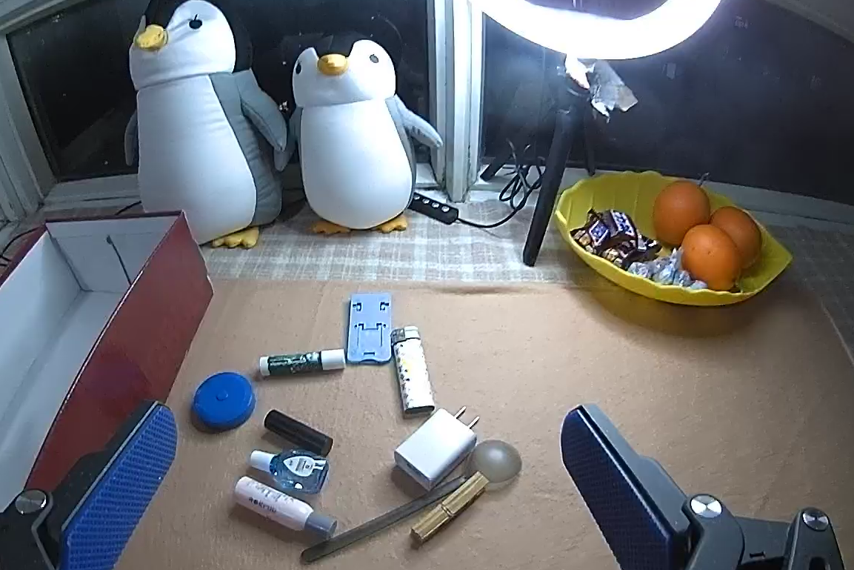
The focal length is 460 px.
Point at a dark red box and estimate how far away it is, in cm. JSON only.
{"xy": [143, 321], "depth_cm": 32.1}
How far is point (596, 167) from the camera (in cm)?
55.4
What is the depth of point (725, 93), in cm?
44.2
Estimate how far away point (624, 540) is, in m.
0.070
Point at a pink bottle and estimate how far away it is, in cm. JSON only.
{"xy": [283, 506], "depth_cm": 26.4}
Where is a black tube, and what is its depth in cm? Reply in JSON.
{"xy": [297, 432], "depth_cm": 31.4}
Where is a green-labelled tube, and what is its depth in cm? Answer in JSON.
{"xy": [303, 364], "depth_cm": 36.2}
